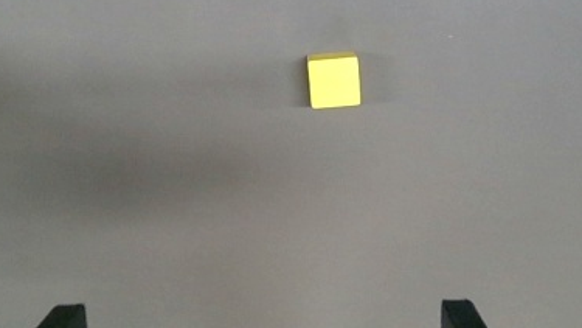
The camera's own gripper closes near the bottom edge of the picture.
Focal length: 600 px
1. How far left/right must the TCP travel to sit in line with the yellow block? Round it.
right: 4cm
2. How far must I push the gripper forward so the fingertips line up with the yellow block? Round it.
around 44cm
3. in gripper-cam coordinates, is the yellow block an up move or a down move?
up
